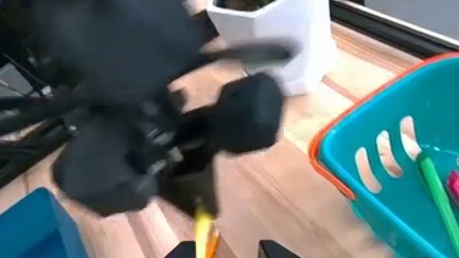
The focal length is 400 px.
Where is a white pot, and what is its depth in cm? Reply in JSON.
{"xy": [292, 18], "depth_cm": 43.7}
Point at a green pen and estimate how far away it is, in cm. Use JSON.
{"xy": [425, 164], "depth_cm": 37.7}
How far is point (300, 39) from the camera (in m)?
0.46
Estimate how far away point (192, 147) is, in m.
0.24
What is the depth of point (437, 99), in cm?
35.8
